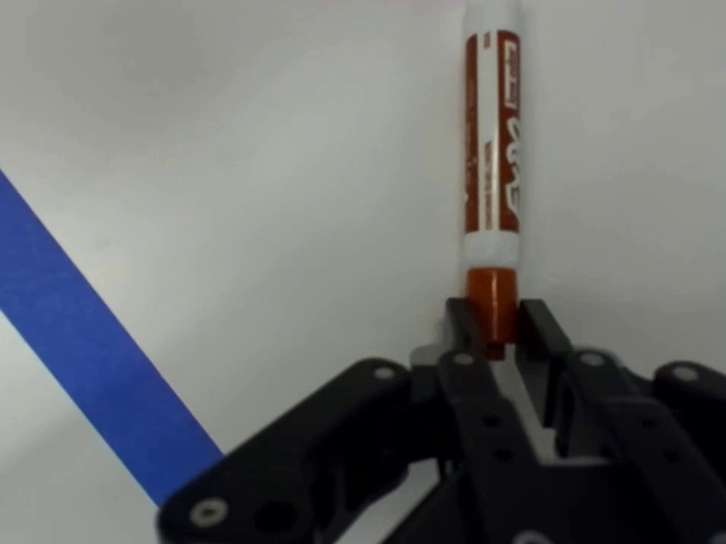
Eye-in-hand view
- camera-to-point (609, 91) distance: 19.8 cm
- closer to viewer point (217, 520) vs point (137, 377): point (217, 520)
- sensor-to-EXPO marker @ (491, 151) distance: 17.0 cm
